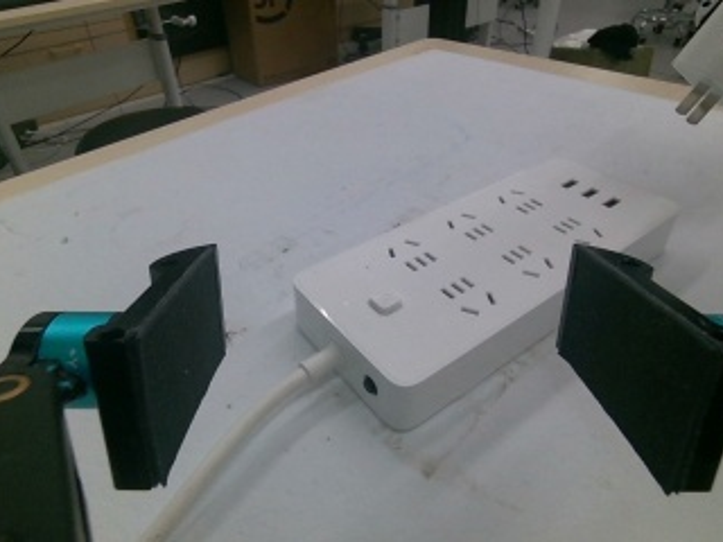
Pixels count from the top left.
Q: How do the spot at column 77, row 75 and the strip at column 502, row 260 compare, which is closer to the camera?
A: the strip at column 502, row 260
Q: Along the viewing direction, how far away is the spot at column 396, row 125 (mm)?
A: 452 mm
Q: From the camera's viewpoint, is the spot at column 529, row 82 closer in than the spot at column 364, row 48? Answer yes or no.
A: yes
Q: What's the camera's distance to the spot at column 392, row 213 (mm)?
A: 336 mm
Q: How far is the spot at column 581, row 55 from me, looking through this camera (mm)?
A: 2119 mm
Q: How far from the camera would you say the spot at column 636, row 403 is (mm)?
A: 85 mm
